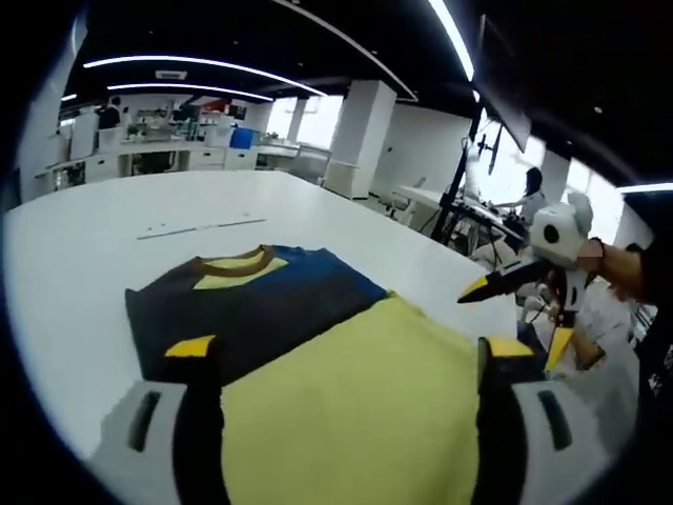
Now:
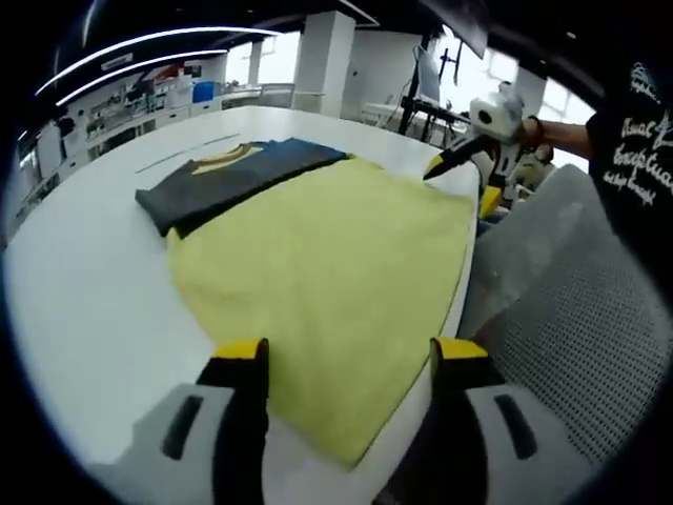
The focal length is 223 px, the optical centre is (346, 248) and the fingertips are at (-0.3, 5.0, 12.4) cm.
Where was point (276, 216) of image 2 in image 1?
[296, 412]
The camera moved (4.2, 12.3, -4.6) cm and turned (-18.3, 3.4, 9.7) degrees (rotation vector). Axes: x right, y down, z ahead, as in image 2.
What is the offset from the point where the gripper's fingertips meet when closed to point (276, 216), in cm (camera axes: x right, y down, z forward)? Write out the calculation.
Match in image 1: (296, 412)
Lens distortion: too large to triangulate
Depth by eye ≈ 22.3 cm
Right of the camera ≈ -7.4 cm
Down from the camera ≈ -3.4 cm
Offset = (right, down, depth) - fingertips = (-7.4, -3.4, 22.3) - (-0.3, 5.0, 12.4) = (-7.1, -8.4, 9.9) cm
If I closed now, would that point be between the fingertips? no
